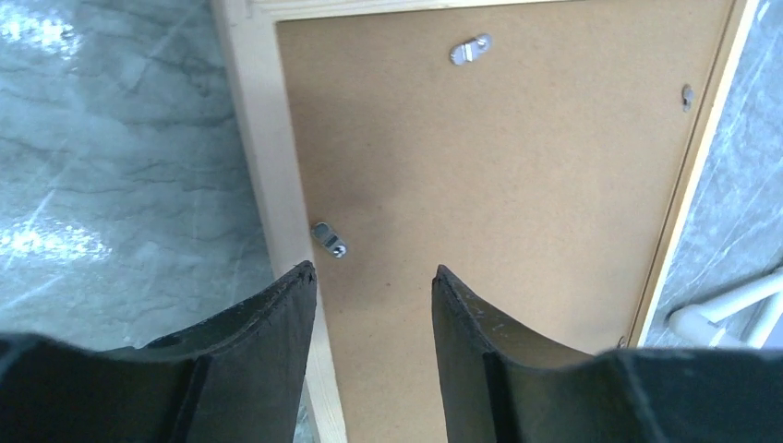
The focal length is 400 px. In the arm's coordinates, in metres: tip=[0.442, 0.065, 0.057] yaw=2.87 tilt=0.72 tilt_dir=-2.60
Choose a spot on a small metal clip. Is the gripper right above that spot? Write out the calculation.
Small metal clip: at (465, 51)
Spot straight below the gripper: (336, 237)
Offset right in the picture ~ 0.061 m
Offset up in the picture ~ 0.077 m
Picture right, in the arm's axes = (cos(yaw), sin(yaw)) = (cos(2.87), sin(2.87)) = (-0.963, 0.268)
Picture up, in the arm's axes = (-sin(yaw), cos(yaw)) = (-0.268, -0.963)
Move = offset right * picture right + offset up * picture up = 0.061 * (-0.963, 0.268) + 0.077 * (-0.268, -0.963) = (-0.079, -0.058) m
New position = tip + move = (0.442, 0.065) + (-0.079, -0.058) = (0.363, 0.007) m
Distance to move = sqrt((-0.079)**2 + (-0.058)**2) = 0.098 m
Lined up (within 0.02 m)? 0.098 >= 0.02, so no
